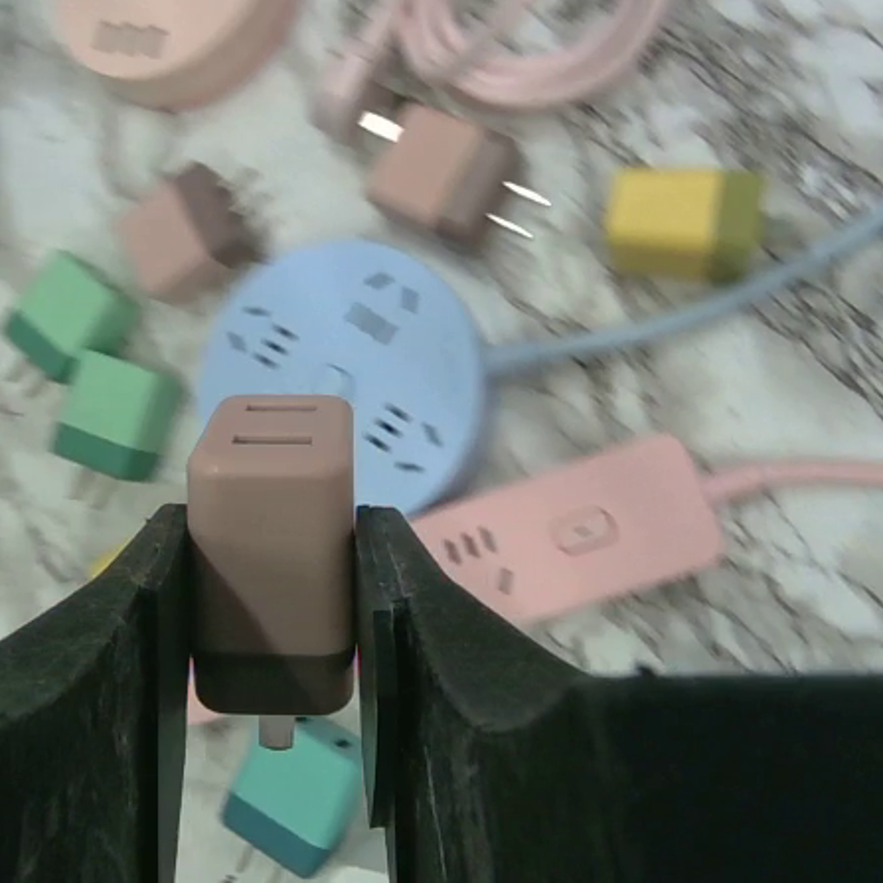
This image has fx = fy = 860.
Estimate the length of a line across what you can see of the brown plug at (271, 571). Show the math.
True size ≈ 5.3 cm
Endpoints: (271, 396), (271, 714)
Apparent size = 714 − 396 = 318 px
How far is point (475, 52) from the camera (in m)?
0.315
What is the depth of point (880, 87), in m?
0.282
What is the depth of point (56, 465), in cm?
38.0
